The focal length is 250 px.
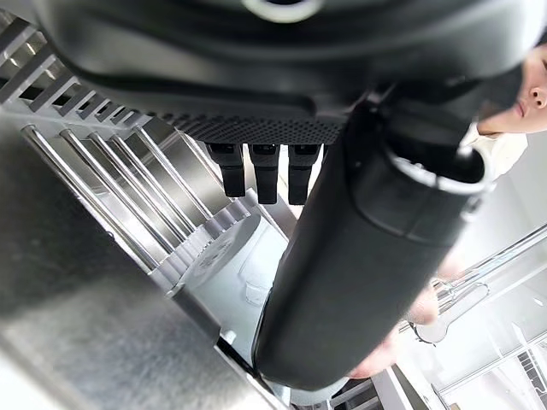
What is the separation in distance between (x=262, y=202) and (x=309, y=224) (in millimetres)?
125

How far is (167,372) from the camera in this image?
0.213 feet

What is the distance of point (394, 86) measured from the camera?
48 millimetres

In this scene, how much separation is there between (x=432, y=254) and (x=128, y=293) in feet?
0.250

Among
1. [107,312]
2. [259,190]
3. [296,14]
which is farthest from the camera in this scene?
[259,190]

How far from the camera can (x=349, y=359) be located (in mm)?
75

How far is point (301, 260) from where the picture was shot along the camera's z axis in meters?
0.063

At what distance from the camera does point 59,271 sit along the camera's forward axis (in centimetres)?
5.4

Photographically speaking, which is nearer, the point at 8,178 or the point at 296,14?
the point at 296,14

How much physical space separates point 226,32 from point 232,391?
9.7cm

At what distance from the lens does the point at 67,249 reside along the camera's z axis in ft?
0.198

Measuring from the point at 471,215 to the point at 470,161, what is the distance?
1.0 centimetres

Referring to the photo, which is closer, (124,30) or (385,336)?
(124,30)

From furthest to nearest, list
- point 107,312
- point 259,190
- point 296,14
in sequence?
point 259,190, point 107,312, point 296,14

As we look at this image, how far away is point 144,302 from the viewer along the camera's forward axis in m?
0.074

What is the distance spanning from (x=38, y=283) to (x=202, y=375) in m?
0.050

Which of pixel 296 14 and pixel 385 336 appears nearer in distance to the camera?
pixel 296 14

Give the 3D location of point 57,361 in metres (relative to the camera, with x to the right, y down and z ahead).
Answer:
(-0.039, 0.025, 0.043)

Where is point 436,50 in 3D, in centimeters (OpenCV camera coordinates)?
(2.5, -2.8, 4.2)

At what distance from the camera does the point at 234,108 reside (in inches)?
2.12

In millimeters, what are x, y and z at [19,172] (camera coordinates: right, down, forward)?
(-72, -12, 67)

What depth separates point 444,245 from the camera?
52 mm
